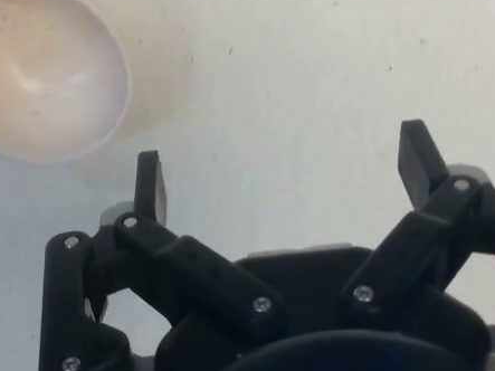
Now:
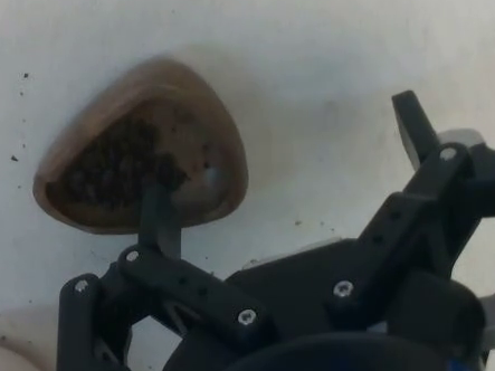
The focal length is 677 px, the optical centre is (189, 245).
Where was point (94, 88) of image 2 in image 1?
out of view
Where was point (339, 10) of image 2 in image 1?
out of view
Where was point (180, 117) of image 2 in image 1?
out of view
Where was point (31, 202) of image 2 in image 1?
out of view
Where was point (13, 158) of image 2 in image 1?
out of view
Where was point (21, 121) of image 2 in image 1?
out of view
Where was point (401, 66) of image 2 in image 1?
out of view
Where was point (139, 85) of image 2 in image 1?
out of view
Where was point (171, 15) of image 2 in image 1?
out of view
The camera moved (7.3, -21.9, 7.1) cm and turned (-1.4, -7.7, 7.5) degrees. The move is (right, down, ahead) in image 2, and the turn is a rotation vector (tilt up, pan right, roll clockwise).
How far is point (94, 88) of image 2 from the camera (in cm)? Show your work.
In image 1: out of view, so can't triangulate
Depth ≈ 29.1 cm
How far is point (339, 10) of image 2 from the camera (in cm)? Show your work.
In image 1: out of view, so can't triangulate
Depth ≈ 26.8 cm
